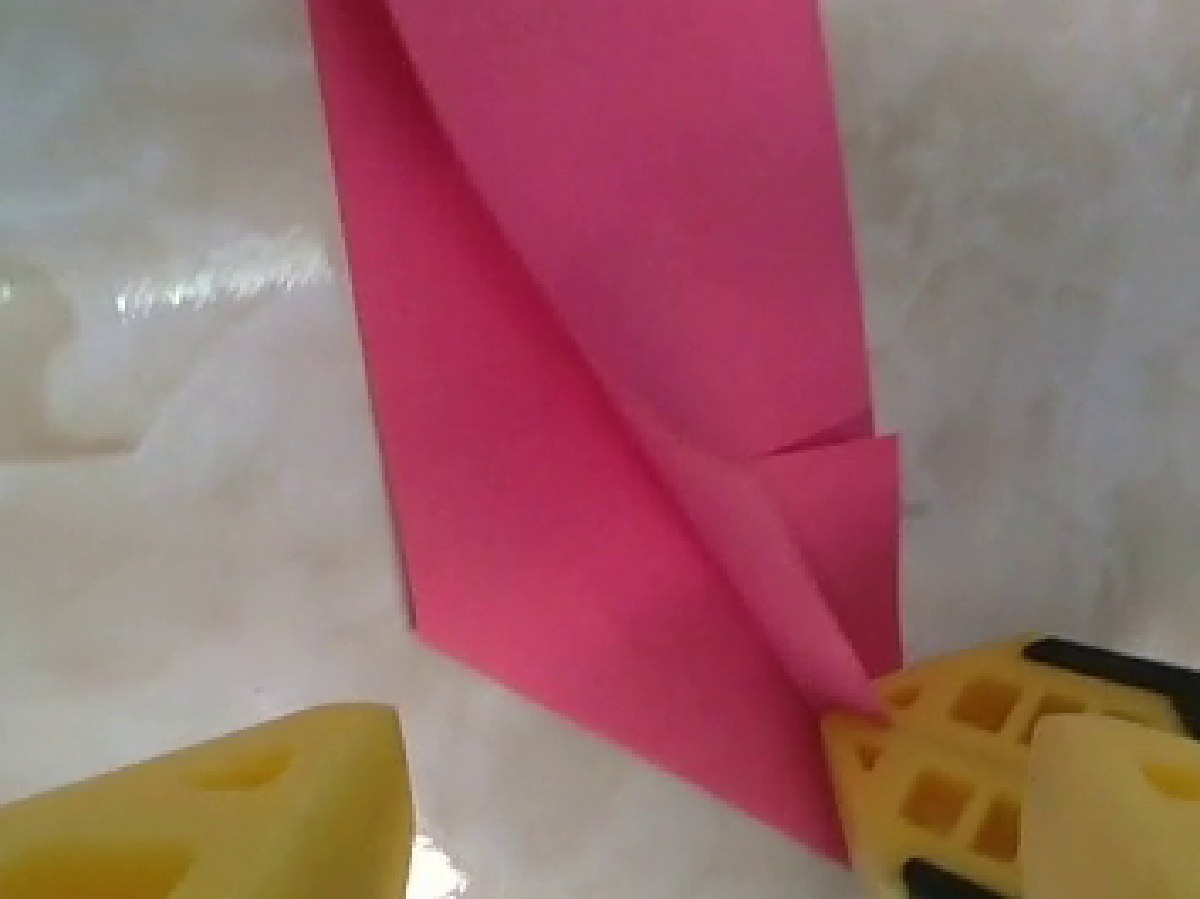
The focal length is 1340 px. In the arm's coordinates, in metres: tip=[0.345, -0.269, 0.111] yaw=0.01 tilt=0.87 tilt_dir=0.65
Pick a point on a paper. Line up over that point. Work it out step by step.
Paper: at (579, 245)
Going straight down, the gripper lands at: (187, 579)
Error right in the picture ≈ 0.056 m
Error up in the picture ≈ 0.042 m
Picture right, in the arm's axes = (cos(yaw), sin(yaw)) = (cos(0.01), sin(0.01)) = (1.000, 0.010)
Picture up, in the arm's axes = (-sin(yaw), cos(yaw)) = (-0.010, 1.000)
Move = error right * picture right + error up * picture up = 0.056 * (1.000, 0.010) + 0.042 * (-0.010, 1.000) = (0.056, 0.043) m
Target = tip + move = (0.345, -0.269) + (0.056, 0.043) = (0.401, -0.226) m
Distance to move = sqrt(0.056^2 + 0.043^2) = 0.071 m
Lined up before moving (within 0.02 m)? 0.071 >= 0.02, so no
